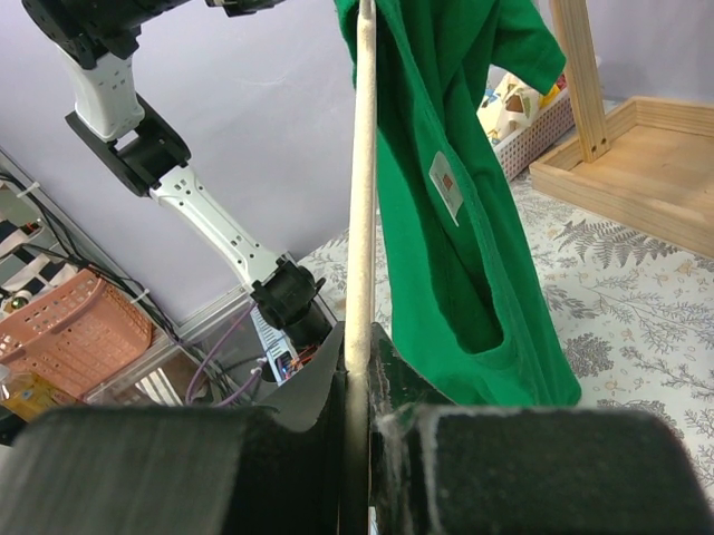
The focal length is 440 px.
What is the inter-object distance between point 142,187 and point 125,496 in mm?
617

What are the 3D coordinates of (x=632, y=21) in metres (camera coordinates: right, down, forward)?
(0.490, -0.454, 0.780)

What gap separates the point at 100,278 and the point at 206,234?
0.375 m

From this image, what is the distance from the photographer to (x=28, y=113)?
2.238ft

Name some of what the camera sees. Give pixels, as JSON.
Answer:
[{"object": "t-shirt", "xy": [492, 268]}, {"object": "tag", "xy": [445, 184]}]

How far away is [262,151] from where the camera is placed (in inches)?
33.87

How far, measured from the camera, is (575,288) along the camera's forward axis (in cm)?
57.2

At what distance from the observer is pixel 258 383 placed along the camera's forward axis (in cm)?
72.2

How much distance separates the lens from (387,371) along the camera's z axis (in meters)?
0.097

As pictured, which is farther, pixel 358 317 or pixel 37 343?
pixel 37 343

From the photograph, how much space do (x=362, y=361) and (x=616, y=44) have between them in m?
0.994

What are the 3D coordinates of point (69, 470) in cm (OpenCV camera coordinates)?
(-2.1, 1.5, 3.2)

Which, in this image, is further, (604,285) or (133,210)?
(133,210)

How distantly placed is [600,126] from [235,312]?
767 mm

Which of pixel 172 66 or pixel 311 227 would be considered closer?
pixel 172 66

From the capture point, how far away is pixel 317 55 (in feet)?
2.700

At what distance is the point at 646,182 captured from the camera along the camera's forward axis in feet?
2.143

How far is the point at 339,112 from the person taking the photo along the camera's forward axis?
888mm
